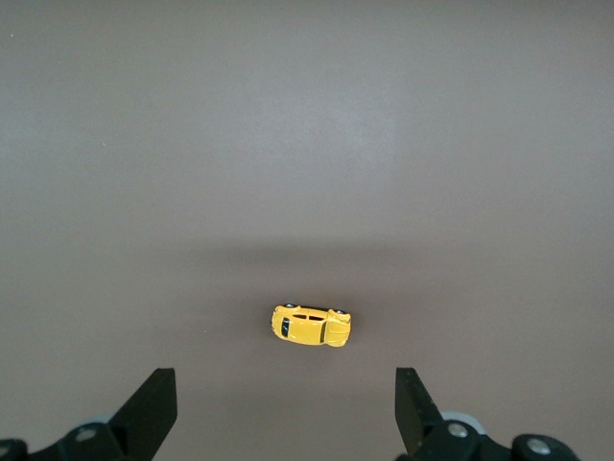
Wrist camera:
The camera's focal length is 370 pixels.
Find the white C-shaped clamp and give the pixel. I don't see any white C-shaped clamp in this image.
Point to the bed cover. I don't see any bed cover in this image.
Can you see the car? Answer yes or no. Yes
